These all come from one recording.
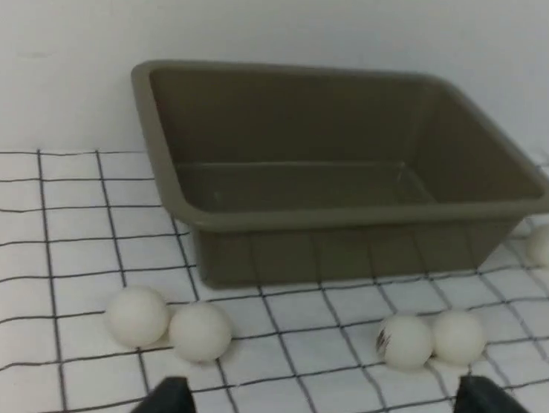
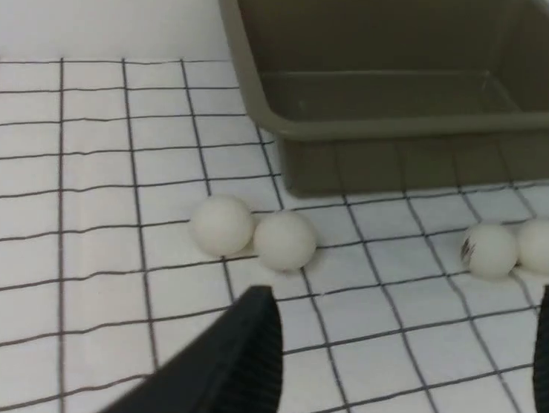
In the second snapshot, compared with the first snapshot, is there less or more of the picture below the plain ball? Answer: more
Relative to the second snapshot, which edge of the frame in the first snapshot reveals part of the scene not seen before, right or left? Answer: right
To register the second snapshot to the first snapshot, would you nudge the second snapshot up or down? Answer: down
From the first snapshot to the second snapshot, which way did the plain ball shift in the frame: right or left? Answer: right
